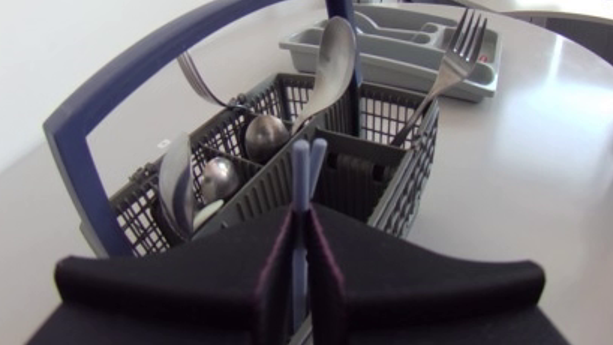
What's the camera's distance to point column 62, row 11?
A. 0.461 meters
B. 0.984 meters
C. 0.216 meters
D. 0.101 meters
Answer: A
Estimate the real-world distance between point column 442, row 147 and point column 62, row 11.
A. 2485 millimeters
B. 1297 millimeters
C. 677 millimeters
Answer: C
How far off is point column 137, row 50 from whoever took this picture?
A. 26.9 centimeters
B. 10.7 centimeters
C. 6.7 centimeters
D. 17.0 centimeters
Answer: B
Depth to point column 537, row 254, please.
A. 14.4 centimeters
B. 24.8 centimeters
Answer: B
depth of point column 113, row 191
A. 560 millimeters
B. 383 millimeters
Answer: B
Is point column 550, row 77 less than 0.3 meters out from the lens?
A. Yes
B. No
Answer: B
